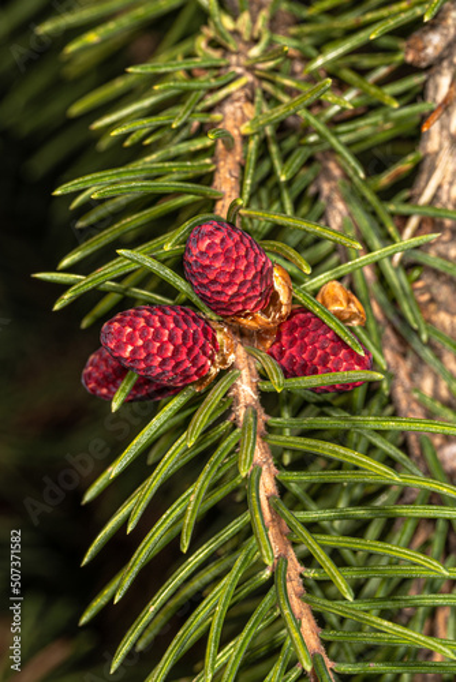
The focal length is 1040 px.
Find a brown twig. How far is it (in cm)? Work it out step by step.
Pixel: (250, 385)
Opposite edges: (225, 102), (311, 679)
Size in pixels = √((311 − 225)² + (679 − 102)²) = 583 px
True size ≈ 6.4 cm
Distance from the camera = focal length × true size / size in pixels = 1040 × 6.4 / 583 = 11.4 cm
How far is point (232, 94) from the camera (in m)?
0.133
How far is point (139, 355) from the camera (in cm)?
10.2
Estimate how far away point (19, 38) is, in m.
0.169
